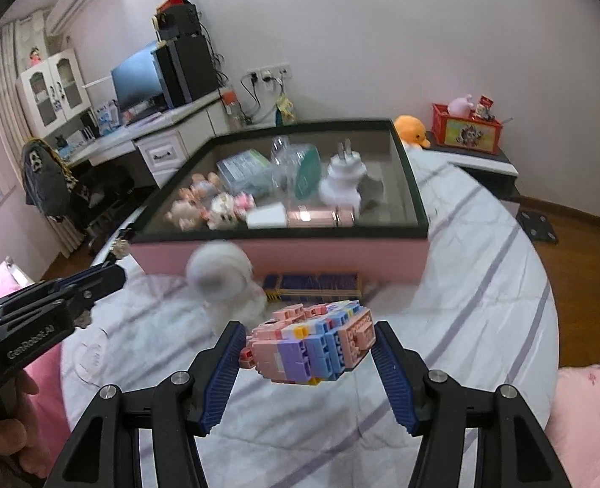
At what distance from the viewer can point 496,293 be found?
0.167m

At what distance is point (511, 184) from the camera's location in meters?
0.872

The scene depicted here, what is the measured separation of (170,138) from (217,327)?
1.121m

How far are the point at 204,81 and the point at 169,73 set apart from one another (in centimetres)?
21.2

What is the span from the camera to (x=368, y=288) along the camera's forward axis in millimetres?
198

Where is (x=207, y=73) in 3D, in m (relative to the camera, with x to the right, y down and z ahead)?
(-0.496, -0.924, 1.121)

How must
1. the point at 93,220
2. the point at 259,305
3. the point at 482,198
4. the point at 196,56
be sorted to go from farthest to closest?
the point at 93,220
the point at 196,56
the point at 482,198
the point at 259,305

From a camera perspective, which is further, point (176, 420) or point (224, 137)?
point (224, 137)

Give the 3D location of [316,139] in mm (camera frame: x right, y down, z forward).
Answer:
(23, -151, 355)

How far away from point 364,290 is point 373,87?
4.233ft

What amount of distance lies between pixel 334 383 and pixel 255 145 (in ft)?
1.123

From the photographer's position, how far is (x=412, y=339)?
15.9cm

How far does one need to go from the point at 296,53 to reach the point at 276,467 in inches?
58.46

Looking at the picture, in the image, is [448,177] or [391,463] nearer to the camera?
[391,463]

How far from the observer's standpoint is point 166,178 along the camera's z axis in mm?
1181

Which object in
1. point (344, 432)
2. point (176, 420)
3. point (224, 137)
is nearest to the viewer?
point (176, 420)

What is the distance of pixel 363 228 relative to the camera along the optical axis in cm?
17.0

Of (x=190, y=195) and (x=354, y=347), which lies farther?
(x=190, y=195)

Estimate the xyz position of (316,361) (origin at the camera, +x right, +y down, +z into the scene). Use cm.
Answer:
(0.6, 4.0, 8.3)

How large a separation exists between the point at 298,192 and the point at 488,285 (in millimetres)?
204

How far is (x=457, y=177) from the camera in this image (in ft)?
0.943

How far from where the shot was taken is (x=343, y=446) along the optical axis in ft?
0.383

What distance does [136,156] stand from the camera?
5.970 ft
